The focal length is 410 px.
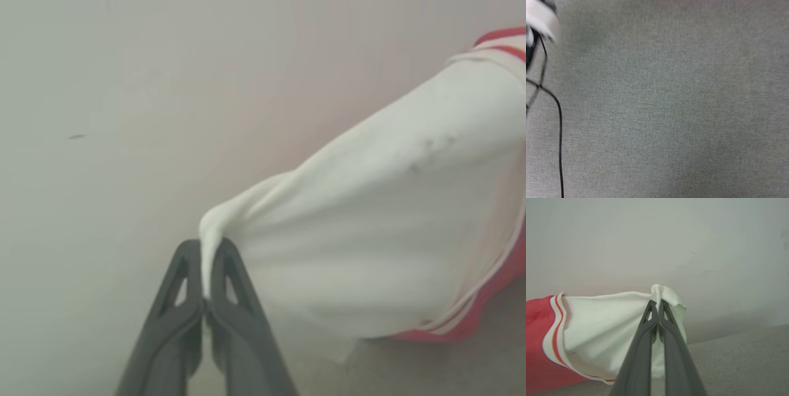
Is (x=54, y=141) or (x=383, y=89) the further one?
(x=383, y=89)

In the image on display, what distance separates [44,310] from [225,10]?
1.063ft

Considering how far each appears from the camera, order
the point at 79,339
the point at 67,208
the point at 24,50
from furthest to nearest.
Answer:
the point at 79,339, the point at 67,208, the point at 24,50

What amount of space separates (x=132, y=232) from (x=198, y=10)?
0.647 ft

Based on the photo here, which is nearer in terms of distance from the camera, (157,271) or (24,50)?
(24,50)

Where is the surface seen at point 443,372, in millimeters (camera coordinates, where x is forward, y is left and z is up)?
(236, -103, -100)

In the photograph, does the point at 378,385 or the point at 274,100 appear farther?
the point at 274,100

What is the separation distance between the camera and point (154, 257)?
0.384 m

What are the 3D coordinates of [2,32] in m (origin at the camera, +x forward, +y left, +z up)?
(0.278, 0.188, 0.120)

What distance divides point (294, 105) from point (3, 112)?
236mm

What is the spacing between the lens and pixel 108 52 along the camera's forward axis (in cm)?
30.3

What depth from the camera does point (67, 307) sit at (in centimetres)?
38.5

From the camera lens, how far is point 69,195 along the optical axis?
0.340m

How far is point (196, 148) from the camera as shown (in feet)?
1.152

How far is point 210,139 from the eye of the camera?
1.152ft

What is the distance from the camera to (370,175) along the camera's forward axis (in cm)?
12.5

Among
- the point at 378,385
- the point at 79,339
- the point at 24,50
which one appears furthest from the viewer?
the point at 79,339

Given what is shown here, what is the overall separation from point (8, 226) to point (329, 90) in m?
0.304

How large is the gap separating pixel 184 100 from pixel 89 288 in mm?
206

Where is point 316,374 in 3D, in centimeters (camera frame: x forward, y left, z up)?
(25.6, -3.4, -11.2)

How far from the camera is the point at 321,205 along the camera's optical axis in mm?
123

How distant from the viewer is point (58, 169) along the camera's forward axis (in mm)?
328

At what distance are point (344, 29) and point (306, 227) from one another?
267 millimetres
